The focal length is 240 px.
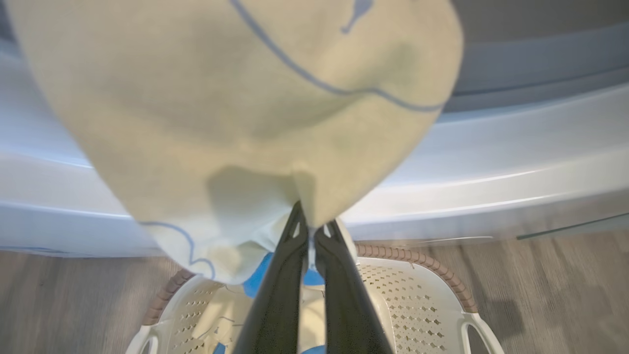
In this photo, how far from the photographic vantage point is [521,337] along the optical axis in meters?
0.385

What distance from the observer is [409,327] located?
0.822ft
